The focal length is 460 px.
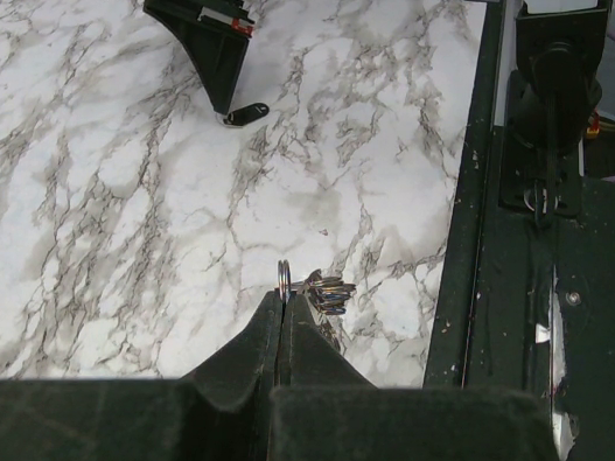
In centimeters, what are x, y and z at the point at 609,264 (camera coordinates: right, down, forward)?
(25.6, 2.9, 38.3)

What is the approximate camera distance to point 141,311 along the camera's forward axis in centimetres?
37.8

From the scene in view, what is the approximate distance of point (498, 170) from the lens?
0.450 metres

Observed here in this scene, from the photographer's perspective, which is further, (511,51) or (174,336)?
(511,51)

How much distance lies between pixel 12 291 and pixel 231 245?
0.195 meters

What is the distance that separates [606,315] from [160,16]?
0.463 meters

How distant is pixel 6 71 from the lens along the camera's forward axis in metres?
0.573

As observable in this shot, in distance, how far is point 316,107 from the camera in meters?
0.512

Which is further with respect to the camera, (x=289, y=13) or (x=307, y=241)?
(x=289, y=13)

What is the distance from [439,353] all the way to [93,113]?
447 millimetres

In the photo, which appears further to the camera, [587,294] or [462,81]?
[462,81]

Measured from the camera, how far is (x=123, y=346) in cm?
36.1

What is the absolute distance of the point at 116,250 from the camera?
414 millimetres

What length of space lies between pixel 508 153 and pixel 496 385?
0.231 metres

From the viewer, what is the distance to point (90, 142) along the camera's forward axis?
19.44 inches

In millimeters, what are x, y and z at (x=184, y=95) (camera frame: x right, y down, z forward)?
(-142, -156, 533)

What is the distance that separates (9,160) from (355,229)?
1.227 ft

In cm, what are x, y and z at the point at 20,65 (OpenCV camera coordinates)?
(-36.3, -20.8, 57.9)

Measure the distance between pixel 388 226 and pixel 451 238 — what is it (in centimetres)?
5.7

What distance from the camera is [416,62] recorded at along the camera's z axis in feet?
1.808

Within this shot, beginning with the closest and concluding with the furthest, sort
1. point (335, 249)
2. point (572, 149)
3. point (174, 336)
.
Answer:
point (174, 336), point (335, 249), point (572, 149)

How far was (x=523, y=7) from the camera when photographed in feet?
1.168

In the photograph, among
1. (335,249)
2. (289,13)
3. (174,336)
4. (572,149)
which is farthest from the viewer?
(289,13)
